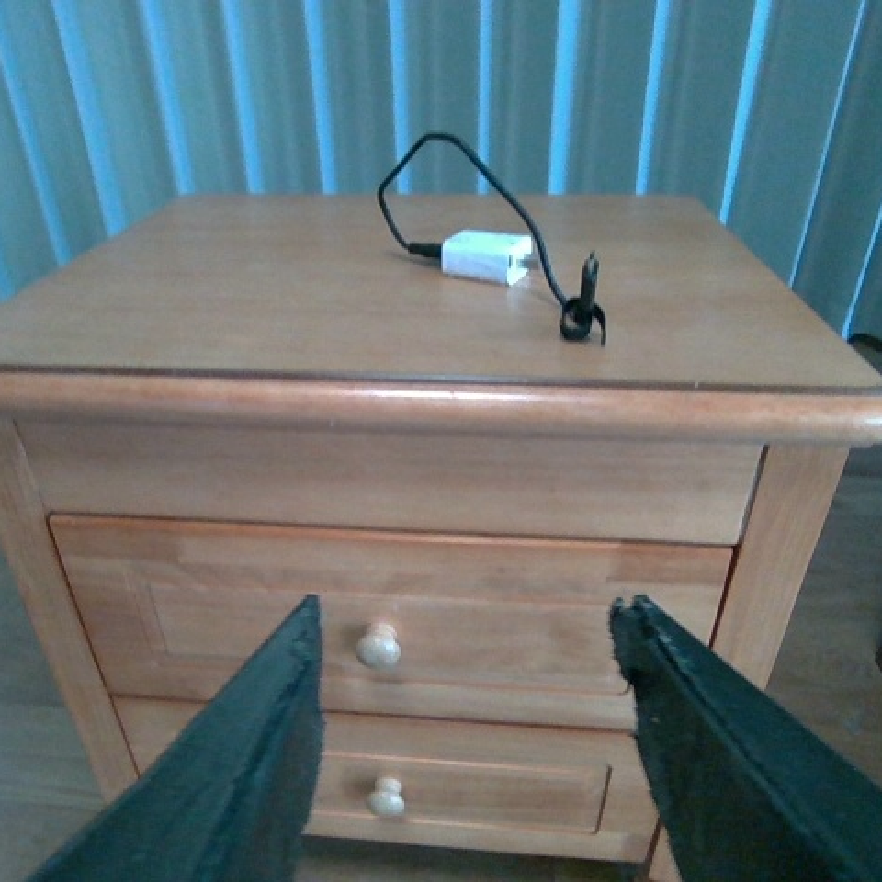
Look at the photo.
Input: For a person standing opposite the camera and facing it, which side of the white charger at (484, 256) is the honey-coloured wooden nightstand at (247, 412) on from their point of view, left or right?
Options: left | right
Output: right
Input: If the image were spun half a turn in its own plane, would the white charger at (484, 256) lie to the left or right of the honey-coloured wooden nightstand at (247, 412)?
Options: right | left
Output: left
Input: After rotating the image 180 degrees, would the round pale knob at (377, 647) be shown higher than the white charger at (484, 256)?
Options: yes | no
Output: yes
